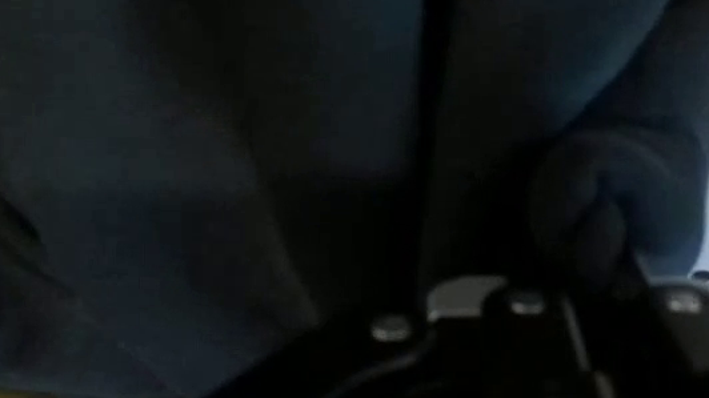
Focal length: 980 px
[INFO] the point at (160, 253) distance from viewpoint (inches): 6.9
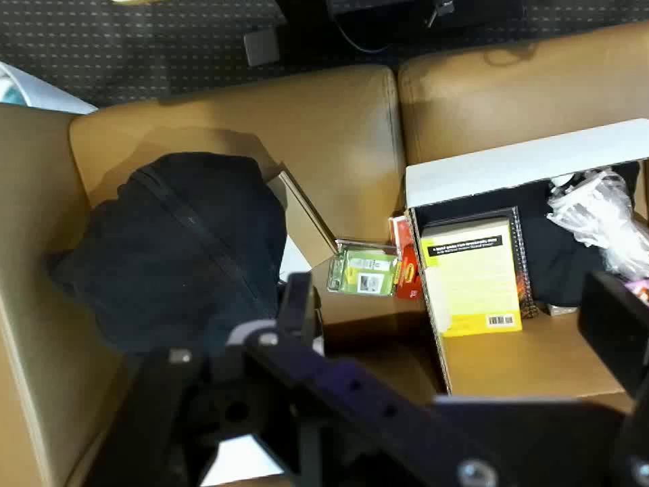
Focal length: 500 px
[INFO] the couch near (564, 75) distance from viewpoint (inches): 31.1
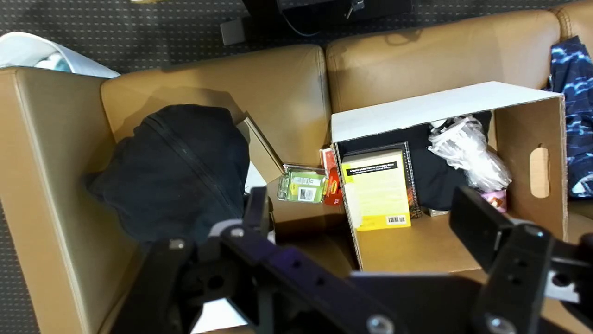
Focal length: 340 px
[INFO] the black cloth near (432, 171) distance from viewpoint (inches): 32.8
